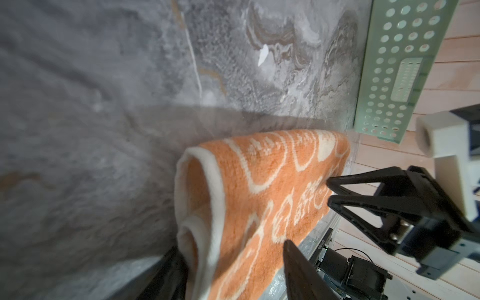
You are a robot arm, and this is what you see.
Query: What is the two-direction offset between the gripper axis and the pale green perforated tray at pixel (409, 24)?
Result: Right: 0.233 meters, up: 0.131 meters.
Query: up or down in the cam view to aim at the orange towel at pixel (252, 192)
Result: Up.
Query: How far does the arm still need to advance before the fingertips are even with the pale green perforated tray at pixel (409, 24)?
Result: ~0.205 meters.
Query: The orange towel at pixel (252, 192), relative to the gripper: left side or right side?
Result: Right.
